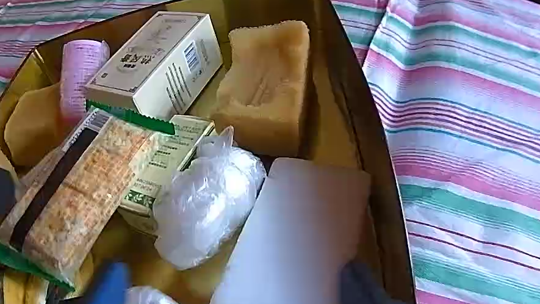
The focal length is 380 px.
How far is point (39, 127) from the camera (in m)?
0.26
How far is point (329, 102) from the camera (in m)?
0.25
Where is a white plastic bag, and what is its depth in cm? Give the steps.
Location: (206, 196)
Edge pixels: (159, 252), (250, 152)
Apparent size = √((250 - 159)² + (252 - 152)²) = 135 px
Physical size ≈ 6.9 cm
Distance from the camera = focal length · physical size / apparent size = 380 · 6.9 / 135 = 19.4 cm
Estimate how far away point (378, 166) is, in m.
0.18
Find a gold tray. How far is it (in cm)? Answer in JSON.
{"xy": [368, 102], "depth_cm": 18.1}
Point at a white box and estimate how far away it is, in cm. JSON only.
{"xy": [157, 69], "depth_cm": 23.8}
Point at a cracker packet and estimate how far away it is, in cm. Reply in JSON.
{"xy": [83, 191], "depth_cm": 17.8}
